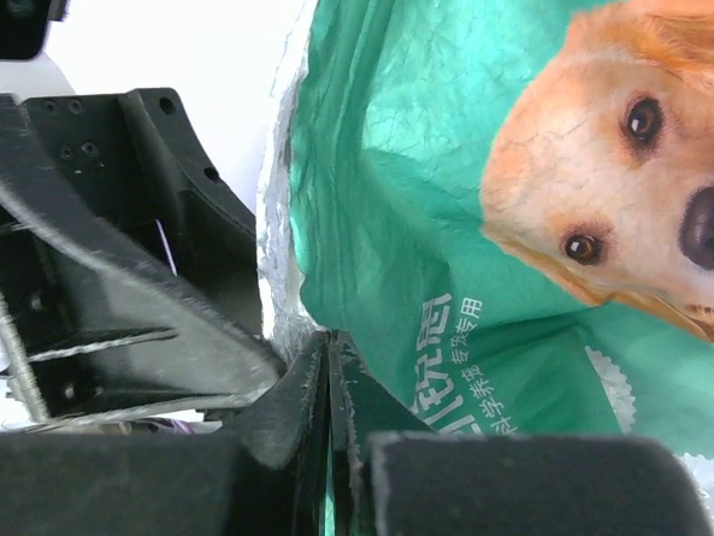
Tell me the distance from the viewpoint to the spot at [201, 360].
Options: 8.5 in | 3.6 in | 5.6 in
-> 5.6 in
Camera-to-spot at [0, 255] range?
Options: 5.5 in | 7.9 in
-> 5.5 in
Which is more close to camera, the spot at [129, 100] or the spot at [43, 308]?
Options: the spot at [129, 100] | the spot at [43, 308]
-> the spot at [43, 308]
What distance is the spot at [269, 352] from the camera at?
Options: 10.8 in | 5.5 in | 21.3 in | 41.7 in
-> 5.5 in
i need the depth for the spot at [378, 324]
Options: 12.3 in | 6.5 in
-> 6.5 in
